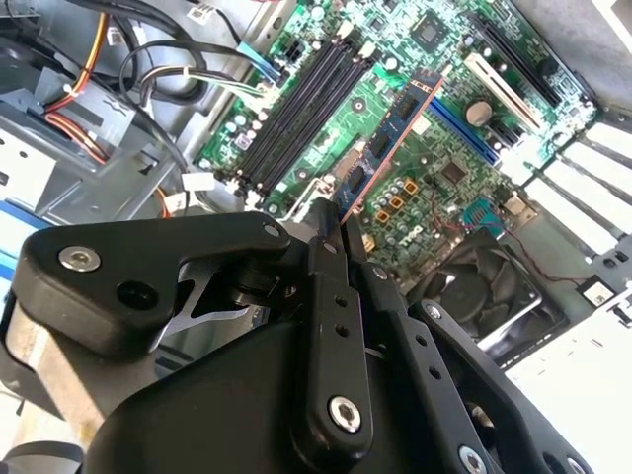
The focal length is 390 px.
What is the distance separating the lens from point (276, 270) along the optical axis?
0.352 ft

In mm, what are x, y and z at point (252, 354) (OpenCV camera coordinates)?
(-12, 23, 75)

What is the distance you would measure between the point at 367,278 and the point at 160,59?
0.277m

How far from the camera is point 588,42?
246 millimetres

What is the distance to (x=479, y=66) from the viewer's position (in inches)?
11.35

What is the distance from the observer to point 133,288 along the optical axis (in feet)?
0.239

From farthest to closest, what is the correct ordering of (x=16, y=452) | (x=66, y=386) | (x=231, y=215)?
1. (x=16, y=452)
2. (x=231, y=215)
3. (x=66, y=386)

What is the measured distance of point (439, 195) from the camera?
35.5 centimetres

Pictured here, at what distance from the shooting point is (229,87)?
26.1cm

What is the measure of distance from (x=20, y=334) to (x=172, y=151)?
0.248m

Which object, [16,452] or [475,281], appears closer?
[475,281]

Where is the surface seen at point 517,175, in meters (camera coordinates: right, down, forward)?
(0.181, -0.054, 0.346)

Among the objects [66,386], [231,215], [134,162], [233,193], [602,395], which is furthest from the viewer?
[602,395]

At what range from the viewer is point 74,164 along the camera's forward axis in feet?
0.796

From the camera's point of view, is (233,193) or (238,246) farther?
(233,193)

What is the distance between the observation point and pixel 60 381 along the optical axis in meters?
0.065

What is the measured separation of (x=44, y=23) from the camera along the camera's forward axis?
279 millimetres

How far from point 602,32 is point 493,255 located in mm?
153

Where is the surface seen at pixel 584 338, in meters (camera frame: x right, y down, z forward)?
(0.163, 0.062, 0.234)

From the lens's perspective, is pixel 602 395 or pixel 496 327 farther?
pixel 602 395

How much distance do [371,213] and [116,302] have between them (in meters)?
0.311

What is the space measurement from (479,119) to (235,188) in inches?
8.18

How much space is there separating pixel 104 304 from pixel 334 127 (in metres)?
0.281
